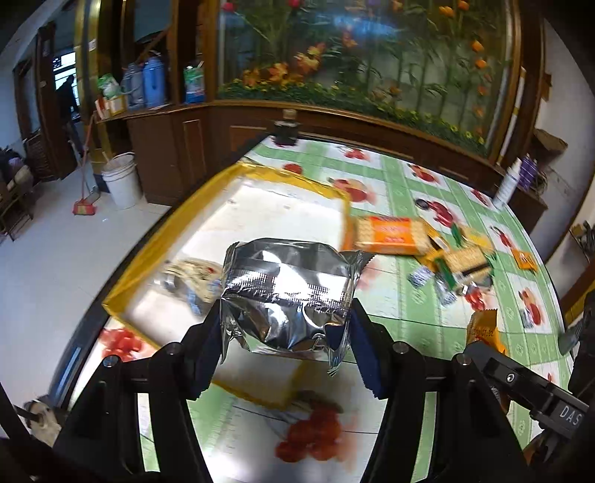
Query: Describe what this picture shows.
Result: A black gripper holds a shiny silver packet above a table with a fruit-print cloth, a yellow-edged white tray and assorted snack packs, in a room with a large floral panel on the far wall.
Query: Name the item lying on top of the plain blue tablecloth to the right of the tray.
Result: The tablecloth isn't plain blue but green and white with red fruit prints, and several snack packs lie on it there.
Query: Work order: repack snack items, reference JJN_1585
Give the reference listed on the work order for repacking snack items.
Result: JJN_1585
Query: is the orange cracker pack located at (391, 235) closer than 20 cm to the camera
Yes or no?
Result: No
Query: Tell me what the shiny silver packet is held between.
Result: The two black gripper fingers
